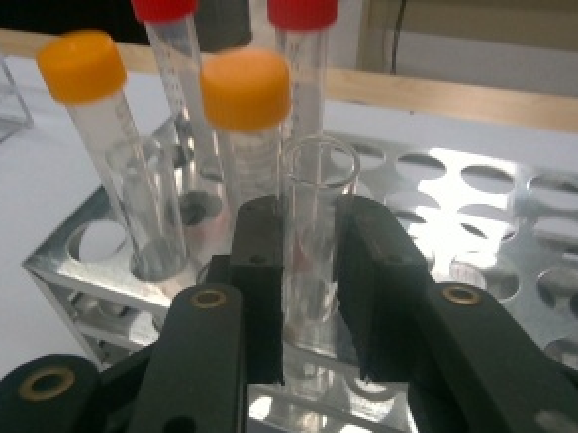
Q: If you cut out the orange-capped tube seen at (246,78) and the orange cap seen at (80,62) and pasted them in a row reversing their left-to-right order, which would be leftmost, the orange-capped tube or the orange cap seen at (80,62)?
A: the orange-capped tube
Q: As the camera sees it, on which side, right or left, is the orange-capped tube free to be touched without a sideways swipe also catching the orange cap seen at (80,62)?
A: right
